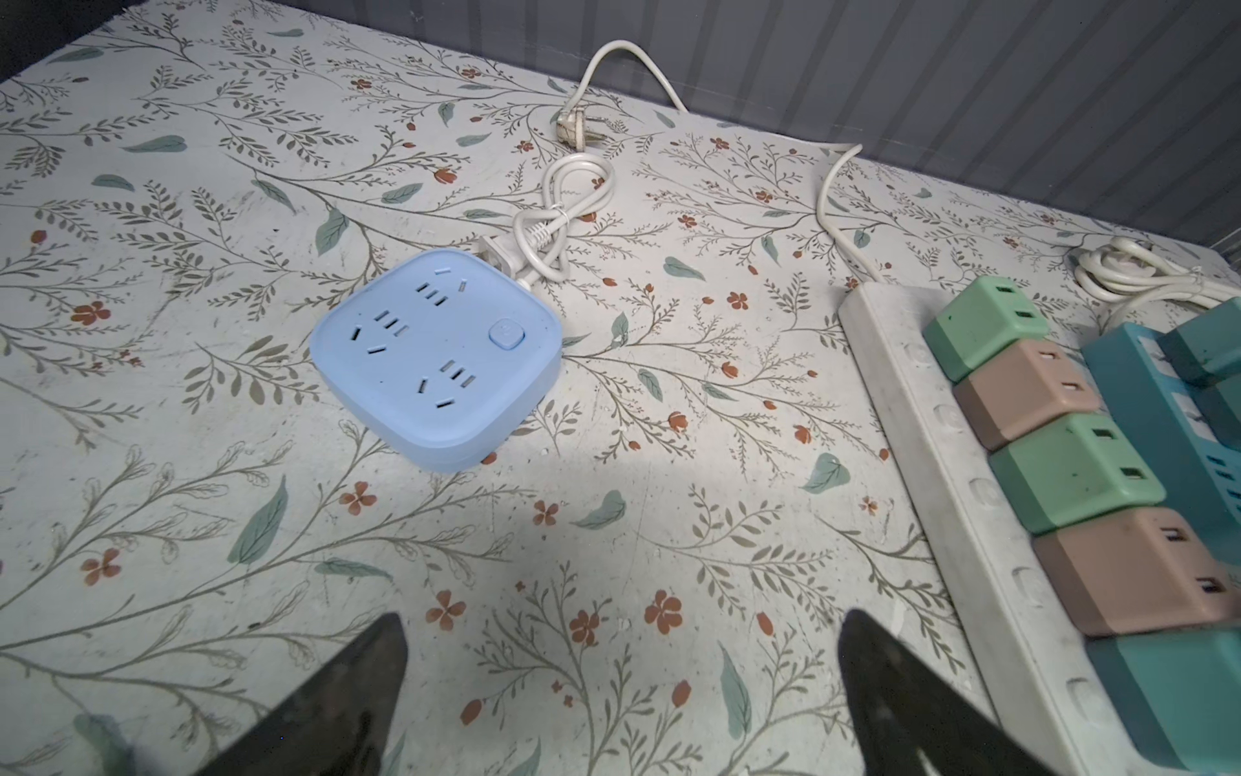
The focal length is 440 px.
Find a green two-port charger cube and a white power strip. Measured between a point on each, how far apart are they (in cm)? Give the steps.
Green two-port charger cube: at (989, 316), depth ≈ 24.1 cm
White power strip: at (1049, 699), depth ≈ 18.1 cm
Gap in the image plane ≈ 16.0 cm
Depth gap = 24.1 − 18.1 = 6.0 cm
Distance = √(gap in the image plane² + depth gap²) = √(16.0² + 6.0²) = 17.1 cm
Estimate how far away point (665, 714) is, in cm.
17.6
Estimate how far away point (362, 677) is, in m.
0.080
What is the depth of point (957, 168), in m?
0.506
